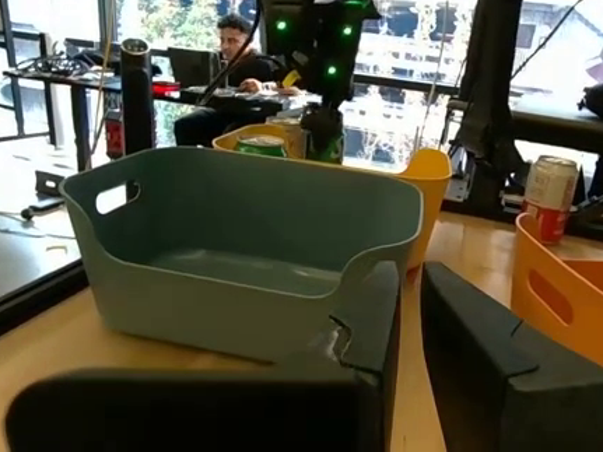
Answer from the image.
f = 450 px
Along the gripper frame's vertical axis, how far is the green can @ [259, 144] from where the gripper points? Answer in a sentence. The up/down move of the end effector in its own frame that lines it up with the green can @ [259, 144] is 5.5 cm down.
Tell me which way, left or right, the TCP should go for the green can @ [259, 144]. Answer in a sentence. The green can @ [259, 144] lies to the gripper's left.
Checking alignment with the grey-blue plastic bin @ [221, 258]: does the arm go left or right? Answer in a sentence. The grey-blue plastic bin @ [221, 258] lies to the gripper's left.
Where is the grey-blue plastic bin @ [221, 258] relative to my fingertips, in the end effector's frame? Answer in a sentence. The TCP reaches the grey-blue plastic bin @ [221, 258] after a tool-frame translation of 15.7 cm to the left, 16.8 cm down and 34.7 cm forward.
